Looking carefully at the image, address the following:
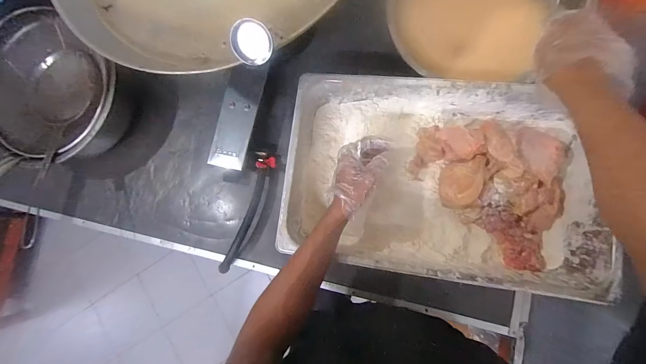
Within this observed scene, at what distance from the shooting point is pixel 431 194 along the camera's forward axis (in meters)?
0.558

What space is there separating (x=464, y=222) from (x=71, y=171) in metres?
0.844

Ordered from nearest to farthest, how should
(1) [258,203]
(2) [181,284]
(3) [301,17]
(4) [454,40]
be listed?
(3) [301,17]
(4) [454,40]
(1) [258,203]
(2) [181,284]

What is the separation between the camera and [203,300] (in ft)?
5.163

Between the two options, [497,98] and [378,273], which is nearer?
[497,98]

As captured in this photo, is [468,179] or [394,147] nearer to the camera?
[468,179]

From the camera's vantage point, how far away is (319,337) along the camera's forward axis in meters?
0.549

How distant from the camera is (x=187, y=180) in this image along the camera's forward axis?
72.0 centimetres

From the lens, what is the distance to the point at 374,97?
581 mm

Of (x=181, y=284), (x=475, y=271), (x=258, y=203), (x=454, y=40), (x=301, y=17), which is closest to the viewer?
(x=301, y=17)

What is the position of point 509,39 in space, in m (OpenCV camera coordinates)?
(0.348, -0.265, 0.561)

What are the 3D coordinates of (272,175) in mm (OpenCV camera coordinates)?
(-113, -16, 673)

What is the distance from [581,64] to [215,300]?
1653 millimetres

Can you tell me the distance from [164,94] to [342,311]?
0.656 m

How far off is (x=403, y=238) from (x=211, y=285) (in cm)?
127.7

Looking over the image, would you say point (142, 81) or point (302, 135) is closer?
point (302, 135)

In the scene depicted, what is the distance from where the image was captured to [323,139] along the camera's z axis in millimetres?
627

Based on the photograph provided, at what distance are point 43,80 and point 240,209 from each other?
1.812ft

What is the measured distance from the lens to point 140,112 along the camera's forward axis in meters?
0.721

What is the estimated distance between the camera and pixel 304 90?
1.833 ft

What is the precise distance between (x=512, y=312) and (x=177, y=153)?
0.812 metres

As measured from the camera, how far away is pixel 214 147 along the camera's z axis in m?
0.664

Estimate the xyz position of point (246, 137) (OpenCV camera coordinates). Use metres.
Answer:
(-0.165, -0.096, 0.648)
